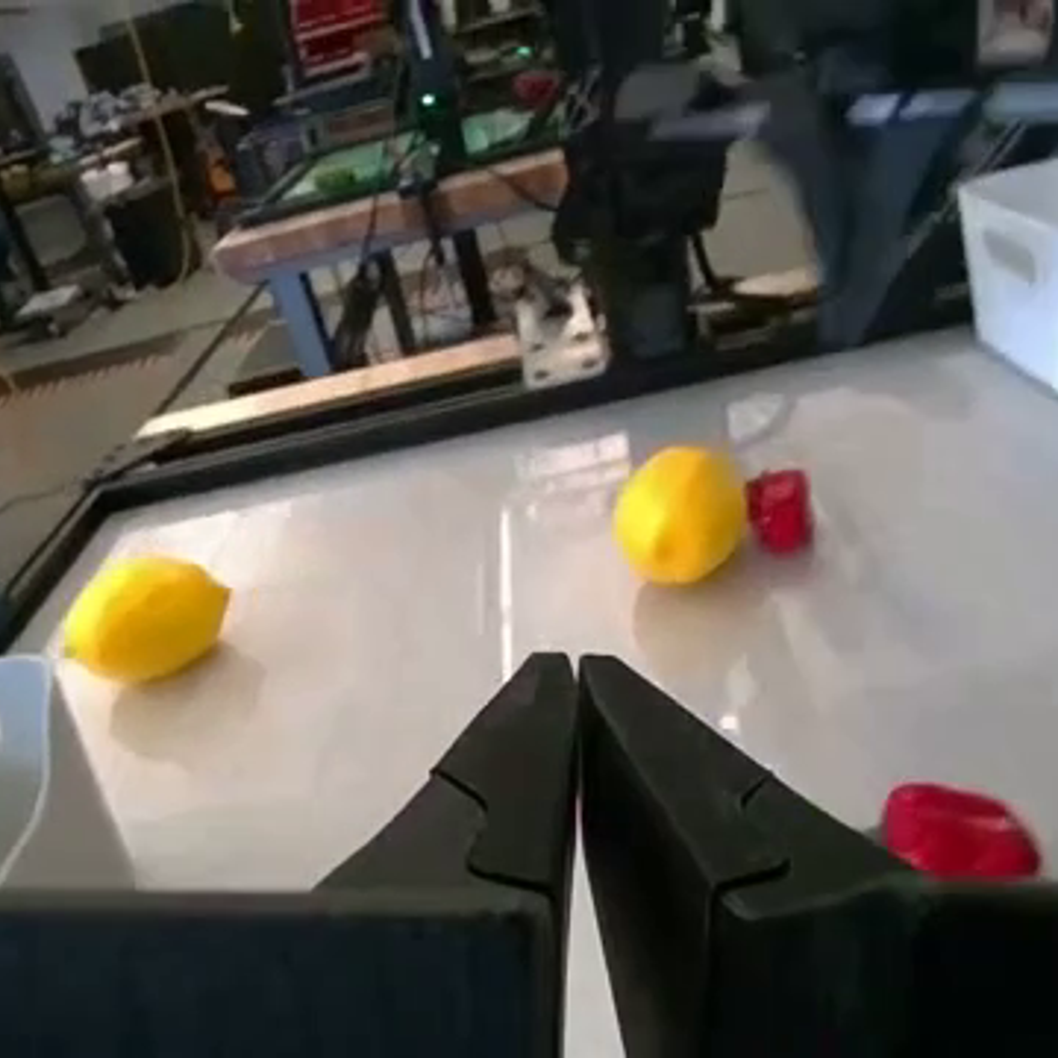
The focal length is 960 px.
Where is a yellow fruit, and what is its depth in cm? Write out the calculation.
Position in the image: (680, 518)
Edge pixels: (680, 448), (680, 583)
Apparent size = 583 − 448 = 135 px
Actual size ≈ 5.4 cm
Depth = focal length × actual size ÷ apparent size = 960 × 5.4 ÷ 135 = 38.4 cm
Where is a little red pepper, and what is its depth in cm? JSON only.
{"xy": [953, 833], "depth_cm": 22.9}
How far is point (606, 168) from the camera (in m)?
0.507
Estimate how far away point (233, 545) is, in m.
0.521
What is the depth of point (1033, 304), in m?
0.436
